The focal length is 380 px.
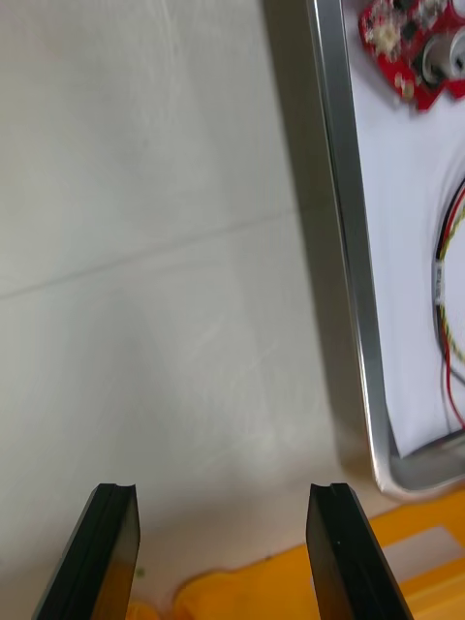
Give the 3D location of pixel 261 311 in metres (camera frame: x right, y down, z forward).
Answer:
(0.018, 0.001, 0.192)

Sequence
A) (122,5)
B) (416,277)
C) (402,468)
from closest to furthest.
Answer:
(122,5) < (416,277) < (402,468)

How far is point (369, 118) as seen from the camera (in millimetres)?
169

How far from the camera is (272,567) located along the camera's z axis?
0.250 metres

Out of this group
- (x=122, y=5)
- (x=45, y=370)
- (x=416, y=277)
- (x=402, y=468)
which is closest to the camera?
(x=122, y=5)

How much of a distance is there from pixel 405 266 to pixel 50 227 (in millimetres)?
172

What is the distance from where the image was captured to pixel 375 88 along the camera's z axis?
16.6 centimetres

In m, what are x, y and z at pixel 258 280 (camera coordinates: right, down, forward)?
(0.016, -0.014, 0.186)

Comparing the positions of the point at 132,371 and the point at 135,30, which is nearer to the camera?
the point at 135,30

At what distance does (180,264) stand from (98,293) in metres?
0.039

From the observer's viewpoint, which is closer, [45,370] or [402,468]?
[45,370]

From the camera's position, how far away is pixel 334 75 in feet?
0.464

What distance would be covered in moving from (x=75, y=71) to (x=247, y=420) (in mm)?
179

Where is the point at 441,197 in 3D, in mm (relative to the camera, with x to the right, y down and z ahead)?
(109, -56, 189)

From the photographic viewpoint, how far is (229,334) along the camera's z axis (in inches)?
7.54

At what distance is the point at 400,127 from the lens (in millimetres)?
173

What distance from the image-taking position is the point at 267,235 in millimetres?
180

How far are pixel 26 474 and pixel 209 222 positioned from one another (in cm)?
15.7

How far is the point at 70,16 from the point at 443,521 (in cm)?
32.7

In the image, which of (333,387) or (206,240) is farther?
(333,387)

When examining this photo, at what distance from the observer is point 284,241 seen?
0.182 m

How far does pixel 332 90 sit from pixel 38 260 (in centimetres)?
13.6

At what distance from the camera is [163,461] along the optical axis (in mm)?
208
